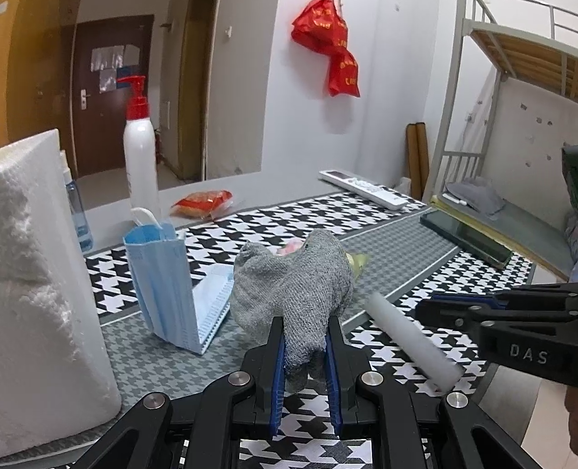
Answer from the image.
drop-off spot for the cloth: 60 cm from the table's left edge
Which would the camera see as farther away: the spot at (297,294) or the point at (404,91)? the point at (404,91)
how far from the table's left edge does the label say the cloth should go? 60 cm
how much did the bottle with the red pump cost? i can't tell the price of the bottle from a photo.
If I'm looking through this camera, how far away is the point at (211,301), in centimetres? about 22.0 centimeters
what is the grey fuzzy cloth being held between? the grey fuzzy cloth is between the black gripper's two fingers.
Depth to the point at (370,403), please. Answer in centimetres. about 6.8 centimeters
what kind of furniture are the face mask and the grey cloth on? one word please table
